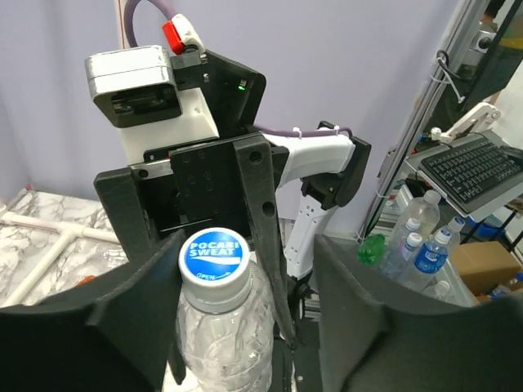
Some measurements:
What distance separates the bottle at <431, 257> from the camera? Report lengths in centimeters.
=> ~79.2 cm
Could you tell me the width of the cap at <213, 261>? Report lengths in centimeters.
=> ~2.8 cm
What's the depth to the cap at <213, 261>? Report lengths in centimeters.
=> ~13.1 cm
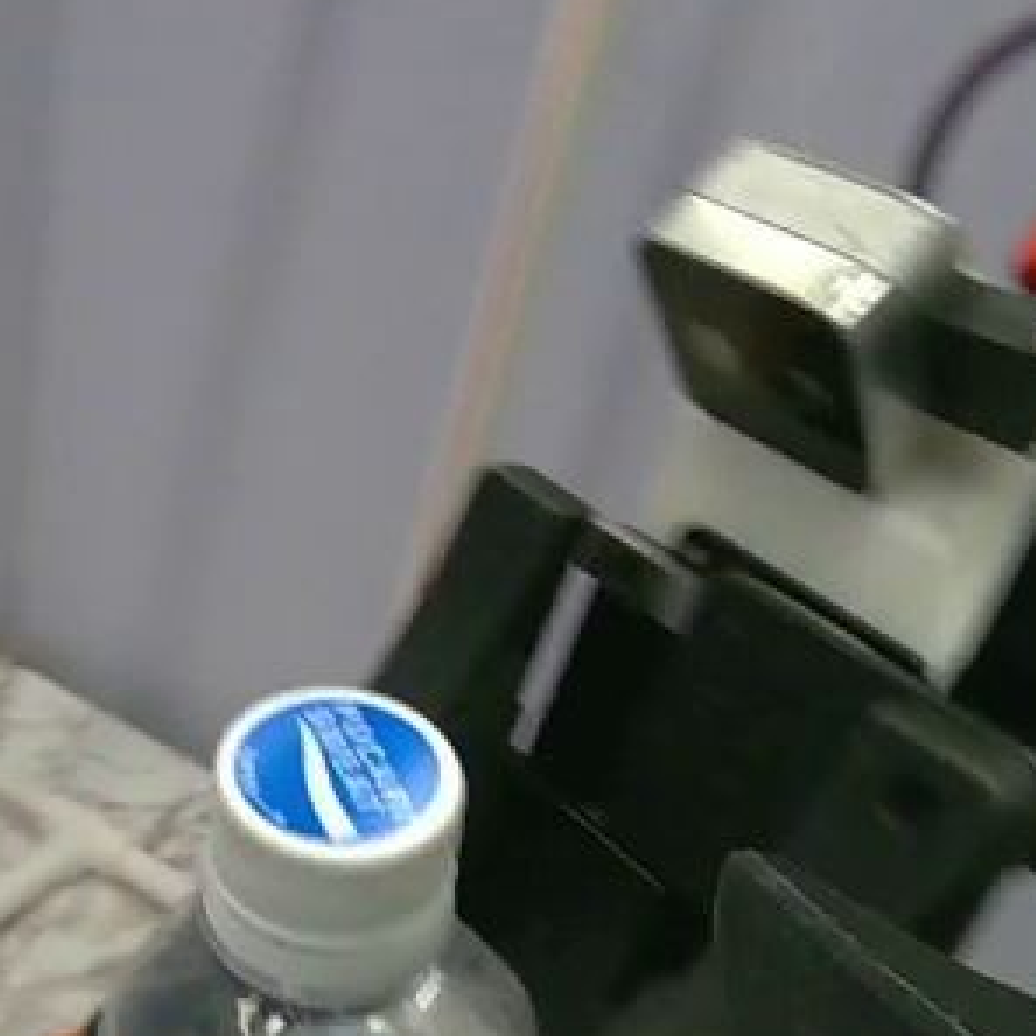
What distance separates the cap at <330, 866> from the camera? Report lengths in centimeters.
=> ~15.2 cm
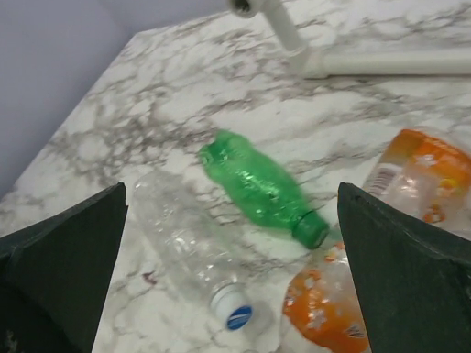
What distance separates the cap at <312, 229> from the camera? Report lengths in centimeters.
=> ~30.7 cm
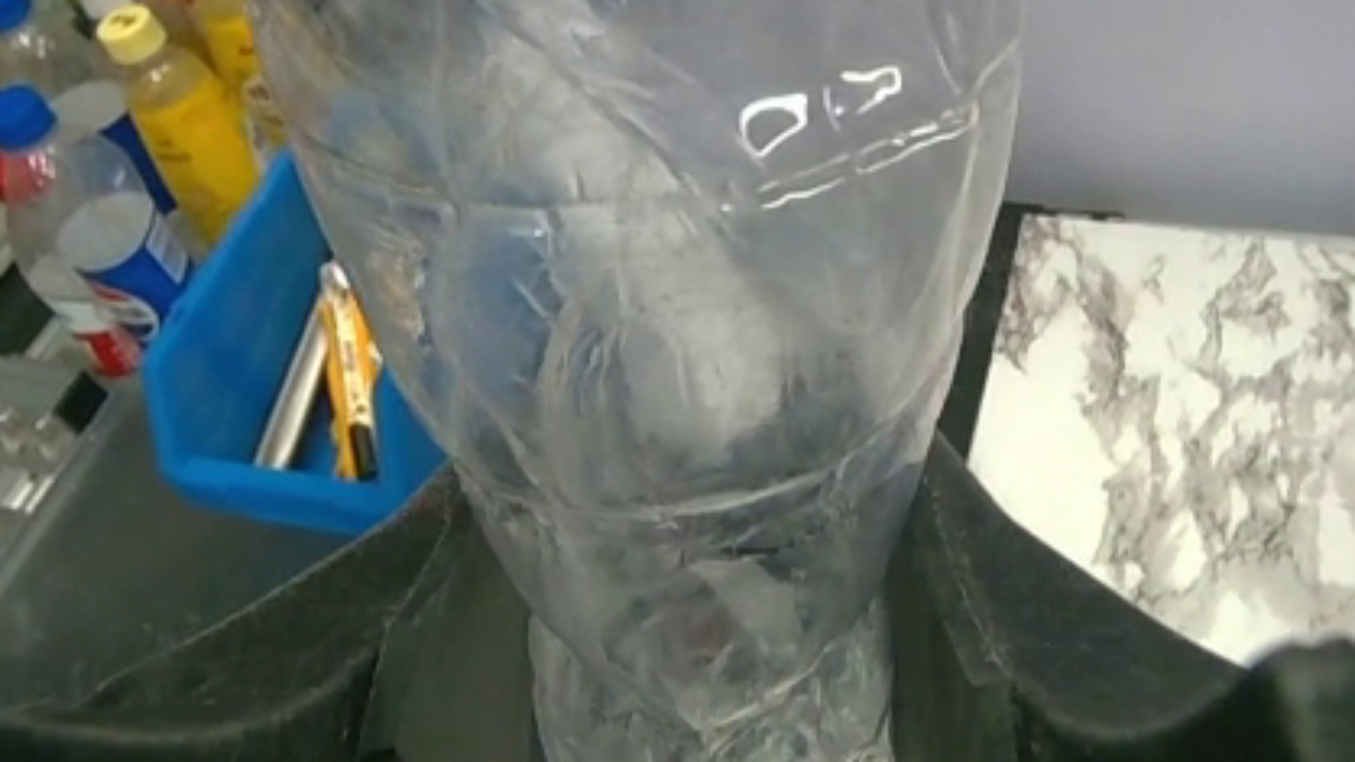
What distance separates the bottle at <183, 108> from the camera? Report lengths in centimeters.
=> ~70.7 cm
